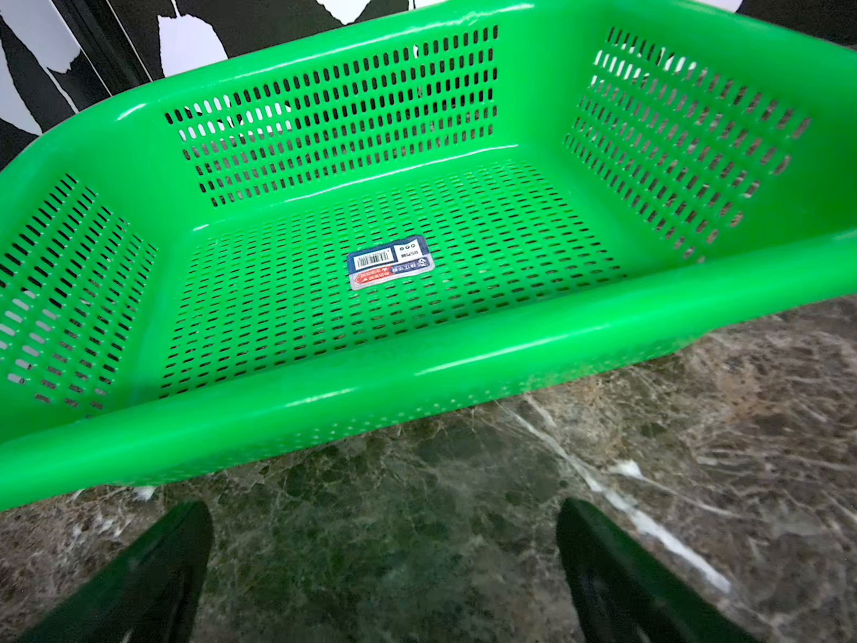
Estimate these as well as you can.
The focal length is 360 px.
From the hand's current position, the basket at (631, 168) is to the right.
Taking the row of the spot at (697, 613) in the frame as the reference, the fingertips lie above it.
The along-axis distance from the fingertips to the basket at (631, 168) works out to 6.6 in.
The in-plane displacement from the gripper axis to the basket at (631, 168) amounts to 5.9 in right and 2.5 in up.
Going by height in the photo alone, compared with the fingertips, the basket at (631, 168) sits higher.
